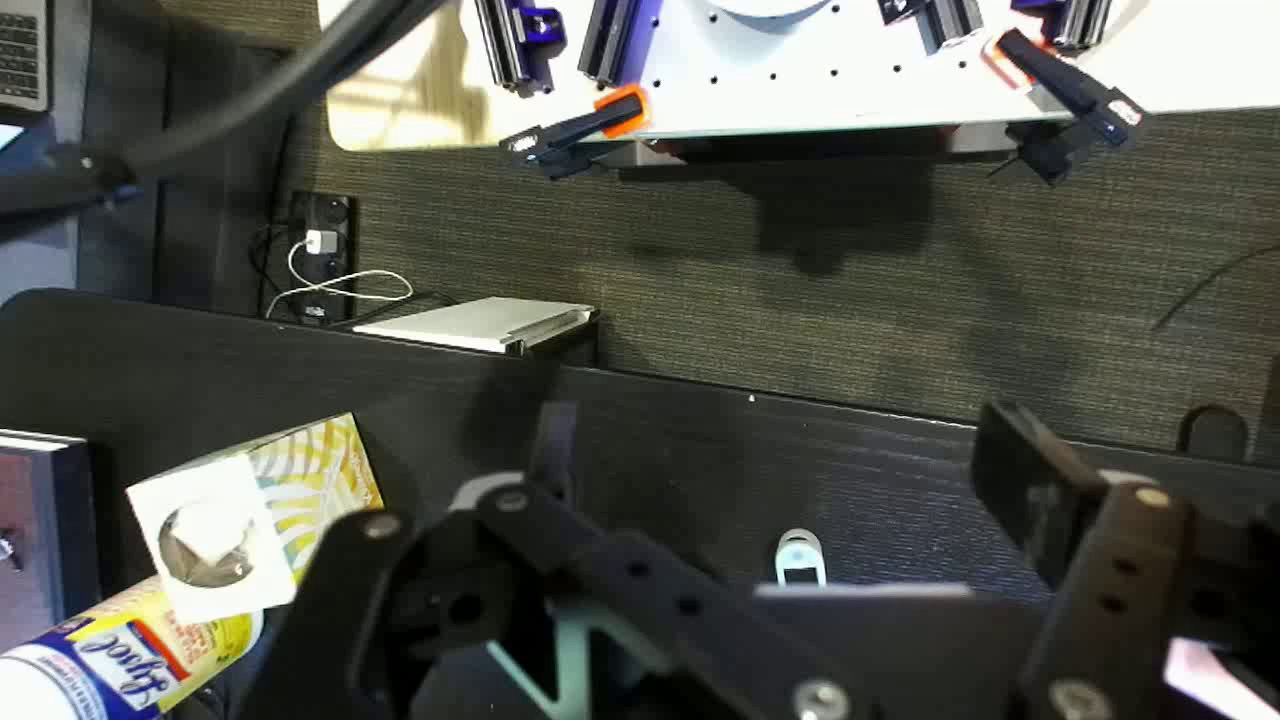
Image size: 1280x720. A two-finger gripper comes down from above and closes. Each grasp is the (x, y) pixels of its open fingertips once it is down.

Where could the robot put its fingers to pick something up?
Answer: [[575, 104], [592, 153]]

